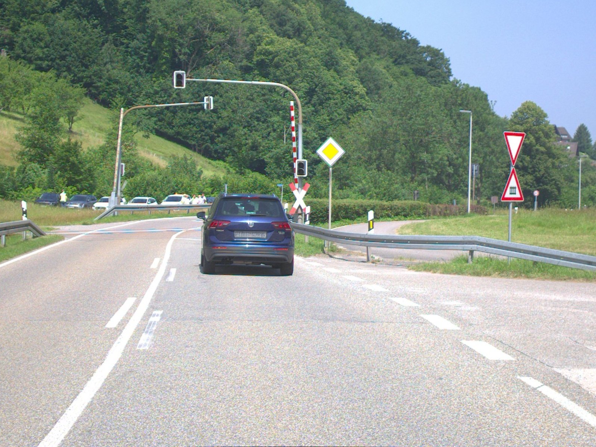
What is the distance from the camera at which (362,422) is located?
8.94 metres

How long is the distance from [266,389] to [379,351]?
290 centimetres

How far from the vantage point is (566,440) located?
8.32m

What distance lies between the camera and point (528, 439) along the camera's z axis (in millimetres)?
8286

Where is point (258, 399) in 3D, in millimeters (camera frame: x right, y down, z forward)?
(-303, 1339, 9806)

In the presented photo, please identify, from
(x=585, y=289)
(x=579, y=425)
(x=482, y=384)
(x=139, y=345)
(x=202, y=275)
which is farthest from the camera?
(x=202, y=275)

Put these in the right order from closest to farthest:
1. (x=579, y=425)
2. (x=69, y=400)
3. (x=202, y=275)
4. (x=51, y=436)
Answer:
(x=51, y=436) → (x=579, y=425) → (x=69, y=400) → (x=202, y=275)

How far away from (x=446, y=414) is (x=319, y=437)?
143 centimetres

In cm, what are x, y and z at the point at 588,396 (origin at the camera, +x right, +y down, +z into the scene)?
(233, 138, 1025)

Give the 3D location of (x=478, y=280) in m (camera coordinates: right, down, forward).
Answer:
(3.55, 1.11, 25.17)

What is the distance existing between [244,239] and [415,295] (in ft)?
15.5

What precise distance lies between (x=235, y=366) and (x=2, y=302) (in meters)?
7.26

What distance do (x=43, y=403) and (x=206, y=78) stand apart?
131 feet

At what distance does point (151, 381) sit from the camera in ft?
35.1

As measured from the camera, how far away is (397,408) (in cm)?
952

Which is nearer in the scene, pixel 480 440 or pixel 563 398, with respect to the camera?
pixel 480 440

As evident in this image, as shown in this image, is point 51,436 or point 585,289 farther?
point 585,289

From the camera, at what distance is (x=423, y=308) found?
721 inches

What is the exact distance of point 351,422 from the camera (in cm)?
891

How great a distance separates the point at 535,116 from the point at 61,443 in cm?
2112

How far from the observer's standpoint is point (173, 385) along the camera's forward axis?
10485 millimetres

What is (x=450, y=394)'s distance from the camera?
10.3m
